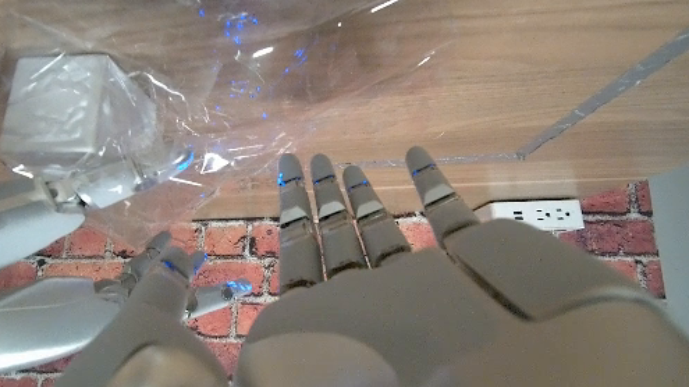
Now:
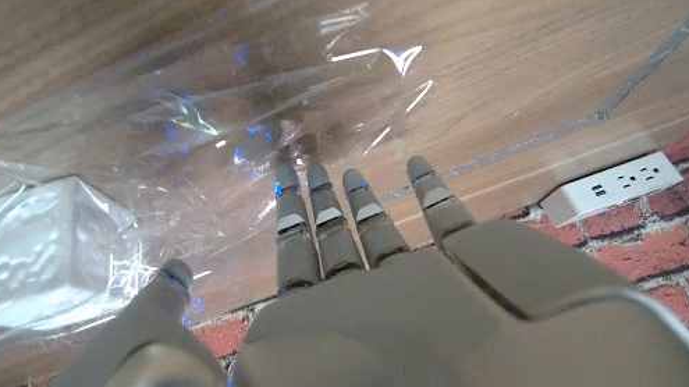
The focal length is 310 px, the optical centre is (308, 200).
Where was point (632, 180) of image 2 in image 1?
[547, 216]
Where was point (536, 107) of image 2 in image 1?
[459, 134]
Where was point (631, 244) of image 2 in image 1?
hidden
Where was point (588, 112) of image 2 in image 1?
[506, 150]
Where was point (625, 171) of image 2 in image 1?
[544, 207]
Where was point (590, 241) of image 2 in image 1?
hidden
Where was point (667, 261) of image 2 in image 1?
hidden
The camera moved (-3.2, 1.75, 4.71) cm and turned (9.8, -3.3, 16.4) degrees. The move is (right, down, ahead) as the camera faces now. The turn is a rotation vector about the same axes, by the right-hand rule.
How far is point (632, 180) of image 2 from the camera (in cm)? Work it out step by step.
Same point in image 1: (547, 216)
Lens distortion: small
Corrected for the turn = (547, 216) rotated by (-9.8, 3.3, -16.4) degrees = (580, 196)
Disparity in x = 580 − 632 = -52 px
Pixels from centre = 580 − 308 = 272 px
Depth = (focal length × move right − pixels from centre × move ahead) ÷ disparity = (310 × (-3.2) − 272 × 4.71) ÷ (-52) = (-992 − 1281.12) ÷ (-52) = -2273.12 ÷ (-52) = 43.7 cm
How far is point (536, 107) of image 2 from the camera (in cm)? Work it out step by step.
Same point in image 1: (459, 134)
Lens distortion: small, but non-square pixels can throw off triangulation
Depth by eye ≈ 22.8 cm
